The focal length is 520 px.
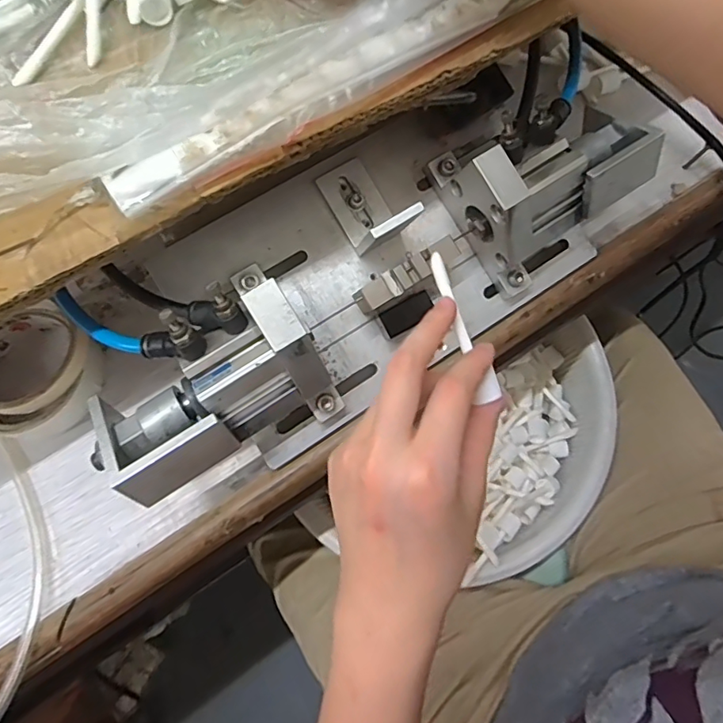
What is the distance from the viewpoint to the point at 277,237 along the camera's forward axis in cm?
34.1

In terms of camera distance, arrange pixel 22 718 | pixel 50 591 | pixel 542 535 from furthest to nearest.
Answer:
pixel 22 718 → pixel 542 535 → pixel 50 591

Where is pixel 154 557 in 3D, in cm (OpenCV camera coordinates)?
(-13.1, 12.0, 34.1)

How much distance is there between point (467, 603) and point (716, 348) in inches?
35.12

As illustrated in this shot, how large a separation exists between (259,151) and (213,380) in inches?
4.77

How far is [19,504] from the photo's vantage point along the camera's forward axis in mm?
355

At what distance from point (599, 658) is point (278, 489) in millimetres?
231

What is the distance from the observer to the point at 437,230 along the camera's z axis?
359 mm

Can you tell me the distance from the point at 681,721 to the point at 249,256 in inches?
12.32

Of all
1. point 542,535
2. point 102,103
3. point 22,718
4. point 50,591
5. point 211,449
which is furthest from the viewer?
point 22,718

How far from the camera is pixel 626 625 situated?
366 mm

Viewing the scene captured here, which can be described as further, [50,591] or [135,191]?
[50,591]

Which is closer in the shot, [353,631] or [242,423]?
[353,631]

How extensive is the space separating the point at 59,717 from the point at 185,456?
2.892ft

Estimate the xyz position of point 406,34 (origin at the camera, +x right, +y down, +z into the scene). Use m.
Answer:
(0.024, -0.172, 0.250)

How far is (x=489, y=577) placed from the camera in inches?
19.44

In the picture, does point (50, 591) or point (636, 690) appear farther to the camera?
point (50, 591)

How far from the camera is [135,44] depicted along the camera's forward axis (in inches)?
10.59

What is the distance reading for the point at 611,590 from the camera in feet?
1.342

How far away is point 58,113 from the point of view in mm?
227

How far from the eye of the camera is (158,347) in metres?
0.274

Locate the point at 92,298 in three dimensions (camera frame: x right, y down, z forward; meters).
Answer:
(-0.210, -0.052, 0.396)

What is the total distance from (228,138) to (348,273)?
0.435ft
